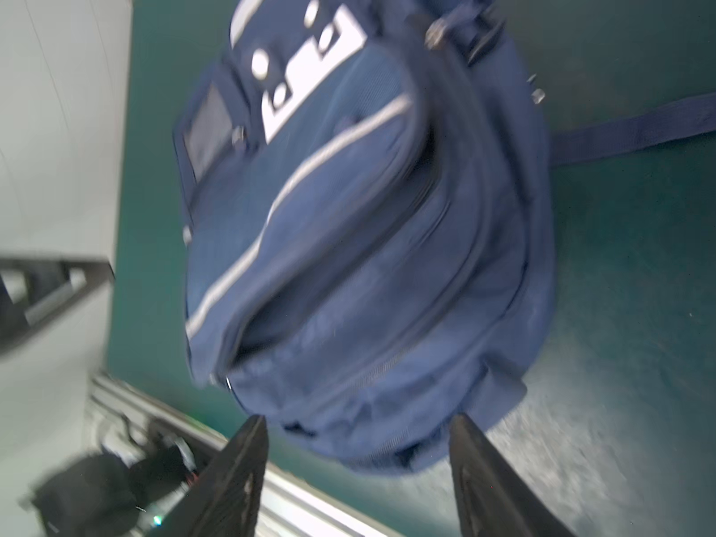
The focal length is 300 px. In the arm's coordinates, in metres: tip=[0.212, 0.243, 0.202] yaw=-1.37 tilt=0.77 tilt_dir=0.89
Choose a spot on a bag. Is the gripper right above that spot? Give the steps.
Bag: at (362, 138)
Going straight down, the gripper lands at: (439, 365)
Offset right in the picture ~ -0.020 m
Offset up in the picture ~ 0.114 m
Picture right, in the arm's axes = (cos(yaw), sin(yaw)) = (cos(-1.37), sin(-1.37)) = (0.199, -0.980)
Picture up, in the arm's axes = (-sin(yaw), cos(yaw)) = (0.980, 0.199)
Move = offset right * picture right + offset up * picture up = -0.020 * (0.199, -0.980) + 0.114 * (0.980, 0.199) = (0.108, 0.042) m
Goal = tip + move = (0.212, 0.243) + (0.108, 0.042) = (0.320, 0.285) m
Length of the move = sqrt(0.108**2 + 0.042**2) = 0.116 m
Lined up (within 0.02 m)? 0.116 >= 0.02, so no
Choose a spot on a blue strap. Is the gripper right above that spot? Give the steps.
Blue strap: at (693, 116)
Going straight down, the gripper lands at: (439, 365)
Offset right in the picture ~ 0.146 m
Offset up in the picture ~ 0.148 m
Picture right, in the arm's axes = (cos(yaw), sin(yaw)) = (cos(-1.37), sin(-1.37)) = (0.199, -0.980)
Picture up, in the arm's axes = (-sin(yaw), cos(yaw)) = (0.980, 0.199)
Move = offset right * picture right + offset up * picture up = 0.146 * (0.199, -0.980) + 0.148 * (0.980, 0.199) = (0.174, -0.114) m
Goal = tip + move = (0.212, 0.243) + (0.174, -0.114) = (0.386, 0.129) m
Length of the move = sqrt(0.174**2 + (-0.114)**2) = 0.208 m
Lined up (within 0.02 m)? 0.208 >= 0.02, so no
